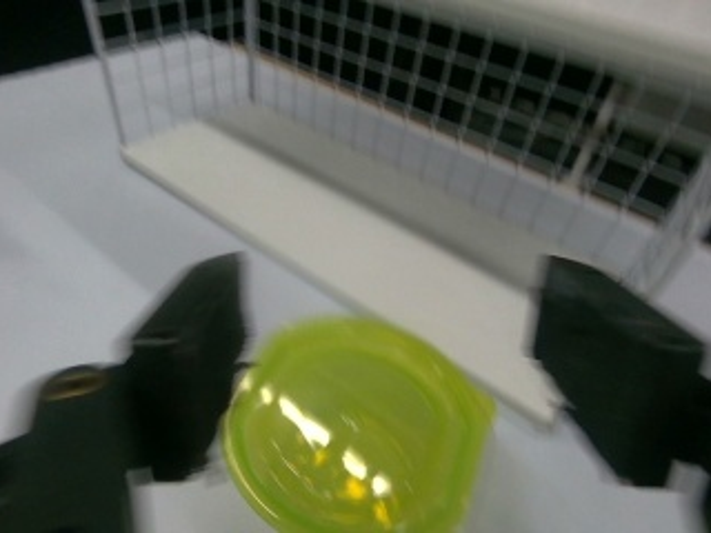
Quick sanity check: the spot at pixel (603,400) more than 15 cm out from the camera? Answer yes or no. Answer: no
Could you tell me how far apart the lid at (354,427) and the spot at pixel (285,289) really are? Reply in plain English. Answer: approx 14.6 cm
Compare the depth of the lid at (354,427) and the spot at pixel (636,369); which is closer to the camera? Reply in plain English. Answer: the spot at pixel (636,369)
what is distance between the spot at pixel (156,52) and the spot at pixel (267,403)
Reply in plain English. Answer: They're about 57.2 cm apart.
